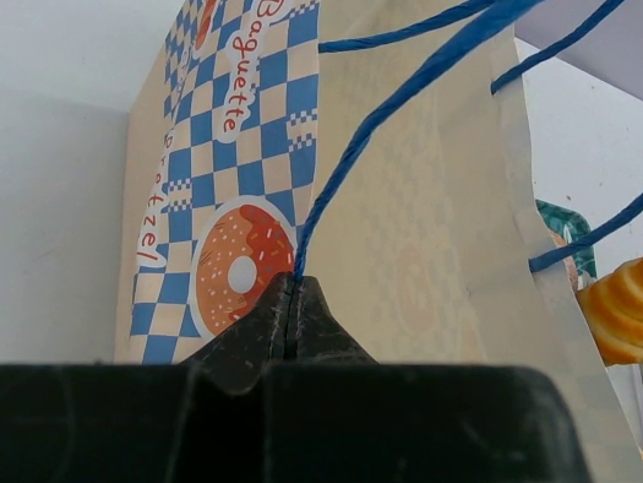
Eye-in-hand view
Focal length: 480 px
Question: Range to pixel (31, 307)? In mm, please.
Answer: approximately 331 millimeters

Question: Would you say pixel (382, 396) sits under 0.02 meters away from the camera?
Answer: no

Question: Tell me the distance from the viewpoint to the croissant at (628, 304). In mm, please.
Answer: approximately 438 millimeters

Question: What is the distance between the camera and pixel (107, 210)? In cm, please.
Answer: approximately 36.9 centimeters

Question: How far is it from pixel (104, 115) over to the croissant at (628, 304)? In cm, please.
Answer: approximately 48.6 centimeters

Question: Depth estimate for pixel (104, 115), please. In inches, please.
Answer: approximately 15.2 inches

